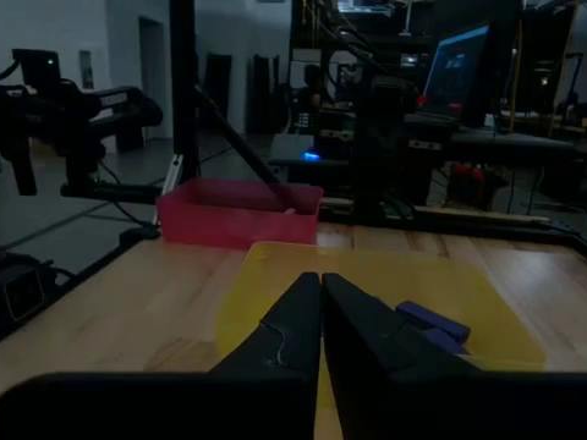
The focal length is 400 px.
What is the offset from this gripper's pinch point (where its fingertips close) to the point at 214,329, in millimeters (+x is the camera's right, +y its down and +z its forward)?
(-90, 95, 299)

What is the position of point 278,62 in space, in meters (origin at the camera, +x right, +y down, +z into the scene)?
(-0.210, -2.086, 5.255)

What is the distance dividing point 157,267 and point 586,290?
0.59 metres

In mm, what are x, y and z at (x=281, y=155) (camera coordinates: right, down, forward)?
(-33, -173, 1072)

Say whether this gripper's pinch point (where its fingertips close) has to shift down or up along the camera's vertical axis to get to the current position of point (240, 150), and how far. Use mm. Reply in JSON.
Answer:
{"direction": "up", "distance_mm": 149}

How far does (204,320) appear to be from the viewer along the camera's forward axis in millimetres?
421

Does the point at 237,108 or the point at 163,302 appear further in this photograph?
the point at 237,108

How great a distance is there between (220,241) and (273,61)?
506.2 centimetres

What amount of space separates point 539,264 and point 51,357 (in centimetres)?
67.0

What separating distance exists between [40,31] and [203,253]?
5.32 metres

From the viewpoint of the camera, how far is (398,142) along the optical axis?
0.58 m

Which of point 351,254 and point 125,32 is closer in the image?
point 351,254

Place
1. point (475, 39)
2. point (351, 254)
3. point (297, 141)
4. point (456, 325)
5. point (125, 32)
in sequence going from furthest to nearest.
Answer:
1. point (125, 32)
2. point (297, 141)
3. point (475, 39)
4. point (351, 254)
5. point (456, 325)

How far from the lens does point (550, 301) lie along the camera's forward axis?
20.20 inches

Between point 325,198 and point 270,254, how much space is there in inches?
18.28

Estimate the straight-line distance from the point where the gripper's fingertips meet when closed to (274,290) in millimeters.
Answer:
378

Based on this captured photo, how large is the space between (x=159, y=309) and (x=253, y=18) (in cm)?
518.0

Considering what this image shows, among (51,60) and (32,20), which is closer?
(51,60)

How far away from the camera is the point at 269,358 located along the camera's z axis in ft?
0.20

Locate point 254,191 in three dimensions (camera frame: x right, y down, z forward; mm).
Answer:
(-75, -55, 757)

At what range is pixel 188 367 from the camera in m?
0.35

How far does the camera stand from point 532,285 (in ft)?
1.82

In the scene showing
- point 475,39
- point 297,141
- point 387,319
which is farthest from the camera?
point 297,141

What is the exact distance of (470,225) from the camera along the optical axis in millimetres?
757

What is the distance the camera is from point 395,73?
61.7cm

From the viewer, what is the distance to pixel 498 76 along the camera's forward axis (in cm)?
101.8

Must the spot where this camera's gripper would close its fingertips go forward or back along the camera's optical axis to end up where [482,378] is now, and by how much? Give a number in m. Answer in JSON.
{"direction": "back", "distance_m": 0.073}
